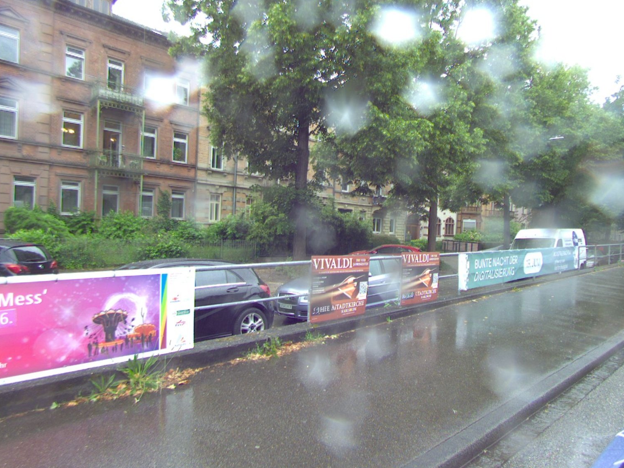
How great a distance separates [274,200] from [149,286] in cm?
1233

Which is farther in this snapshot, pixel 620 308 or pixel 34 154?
pixel 34 154

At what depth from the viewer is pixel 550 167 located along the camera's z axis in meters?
28.4

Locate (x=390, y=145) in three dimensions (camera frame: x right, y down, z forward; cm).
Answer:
(226, -245, 1186)

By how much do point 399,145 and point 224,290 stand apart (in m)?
7.82

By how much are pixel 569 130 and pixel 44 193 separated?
3182 cm

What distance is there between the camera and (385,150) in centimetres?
1189

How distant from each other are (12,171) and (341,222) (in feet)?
60.5

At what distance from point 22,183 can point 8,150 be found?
5.49ft

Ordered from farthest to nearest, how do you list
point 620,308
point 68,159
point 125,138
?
point 125,138, point 68,159, point 620,308

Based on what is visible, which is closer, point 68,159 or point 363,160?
point 363,160

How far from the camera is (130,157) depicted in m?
24.2

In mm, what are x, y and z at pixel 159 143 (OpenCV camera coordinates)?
(-9562, -5463, 25427)

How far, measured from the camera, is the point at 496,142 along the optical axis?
21638 mm

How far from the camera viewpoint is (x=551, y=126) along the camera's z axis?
2790 centimetres

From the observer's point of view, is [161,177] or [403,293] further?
[161,177]

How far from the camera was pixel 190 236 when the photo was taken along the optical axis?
23234 mm

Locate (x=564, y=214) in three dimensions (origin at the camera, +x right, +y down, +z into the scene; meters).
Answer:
(23.08, -1.69, 38.26)

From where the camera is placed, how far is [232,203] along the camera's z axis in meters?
29.3

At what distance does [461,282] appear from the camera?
799cm

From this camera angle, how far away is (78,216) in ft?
71.3

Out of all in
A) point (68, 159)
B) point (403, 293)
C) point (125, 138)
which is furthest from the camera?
point (125, 138)

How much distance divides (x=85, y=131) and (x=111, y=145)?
2.18 metres
